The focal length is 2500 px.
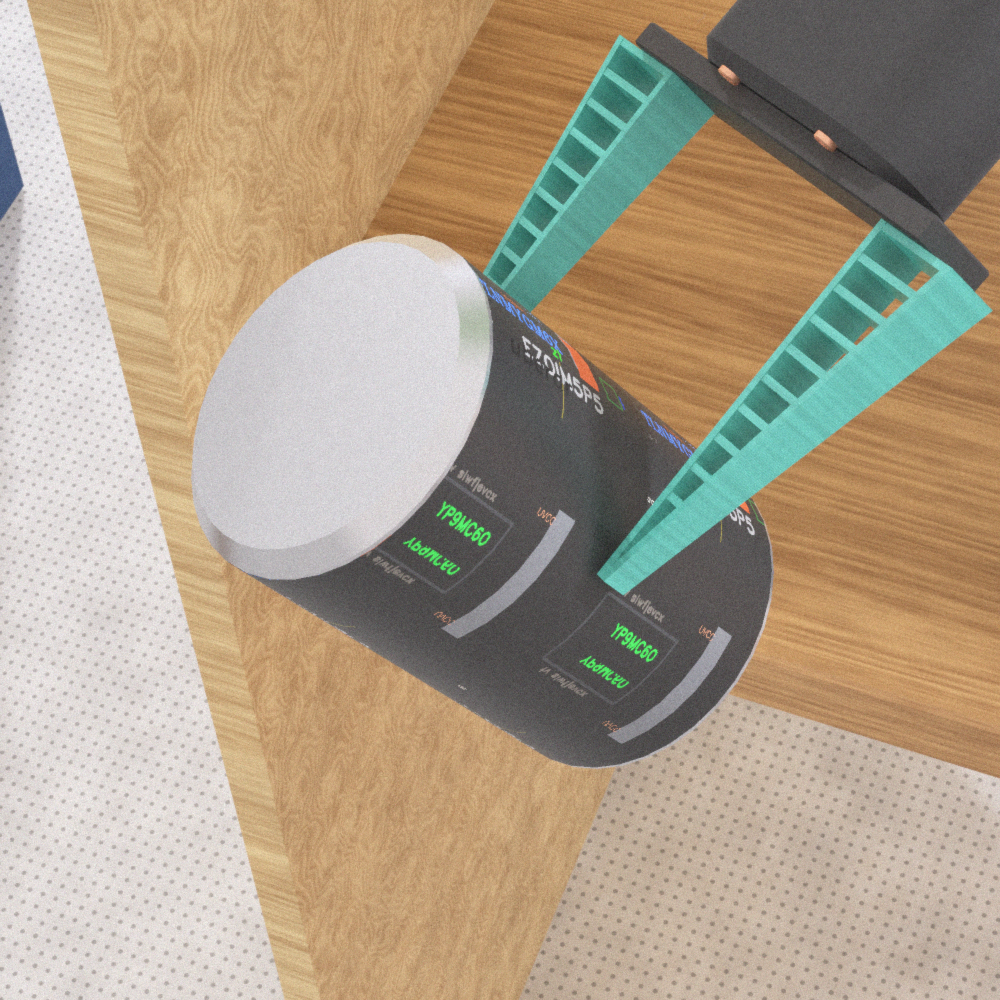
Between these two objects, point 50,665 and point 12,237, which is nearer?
point 50,665

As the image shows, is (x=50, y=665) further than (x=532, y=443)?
Yes

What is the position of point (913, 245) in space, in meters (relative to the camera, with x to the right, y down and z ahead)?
(0.077, -0.048, 0.467)

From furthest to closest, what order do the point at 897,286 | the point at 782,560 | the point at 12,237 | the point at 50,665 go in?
the point at 12,237 > the point at 50,665 > the point at 782,560 > the point at 897,286

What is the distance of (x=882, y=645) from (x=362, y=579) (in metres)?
0.369

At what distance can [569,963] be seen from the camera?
165.2cm

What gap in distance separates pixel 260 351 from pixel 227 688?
0.459 meters

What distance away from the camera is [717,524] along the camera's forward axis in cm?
51.5

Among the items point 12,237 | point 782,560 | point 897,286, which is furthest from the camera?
point 12,237

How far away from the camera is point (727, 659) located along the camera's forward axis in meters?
0.519

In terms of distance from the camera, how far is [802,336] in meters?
0.478

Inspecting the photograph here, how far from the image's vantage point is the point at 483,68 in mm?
958

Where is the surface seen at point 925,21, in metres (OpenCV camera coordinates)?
(0.081, -0.091, 0.477)

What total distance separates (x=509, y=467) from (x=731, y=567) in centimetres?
7.3

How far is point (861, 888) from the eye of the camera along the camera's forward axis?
167.6cm

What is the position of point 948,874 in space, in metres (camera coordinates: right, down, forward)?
(0.302, 0.252, 1.680)

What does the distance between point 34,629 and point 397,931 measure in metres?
0.639

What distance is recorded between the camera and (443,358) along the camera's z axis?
1.511 feet

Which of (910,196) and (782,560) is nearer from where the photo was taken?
(910,196)

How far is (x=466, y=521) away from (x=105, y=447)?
1485 mm

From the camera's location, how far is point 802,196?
914 millimetres

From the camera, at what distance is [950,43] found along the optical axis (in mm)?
473

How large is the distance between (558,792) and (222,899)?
0.271 meters
